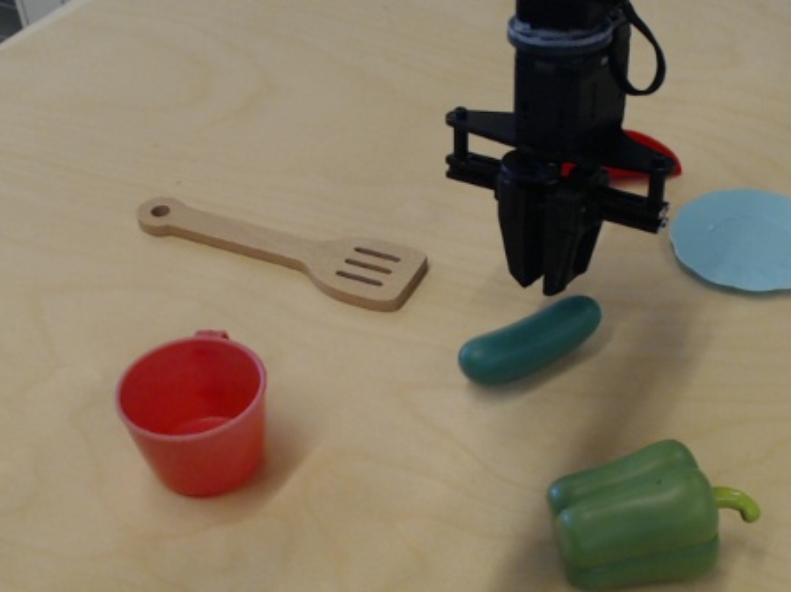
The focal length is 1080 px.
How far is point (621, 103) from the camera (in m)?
0.443
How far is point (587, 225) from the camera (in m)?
0.442
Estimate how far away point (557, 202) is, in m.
0.435
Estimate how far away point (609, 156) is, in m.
0.420
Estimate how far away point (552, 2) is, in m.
0.394
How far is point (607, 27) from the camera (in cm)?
40.4
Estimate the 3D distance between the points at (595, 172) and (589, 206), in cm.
1.3
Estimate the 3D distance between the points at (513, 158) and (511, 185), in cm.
1.2
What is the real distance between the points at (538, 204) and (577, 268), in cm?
3.3
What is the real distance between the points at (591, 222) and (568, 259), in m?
0.018
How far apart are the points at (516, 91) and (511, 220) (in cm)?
5.4
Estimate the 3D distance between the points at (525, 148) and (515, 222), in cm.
3.3
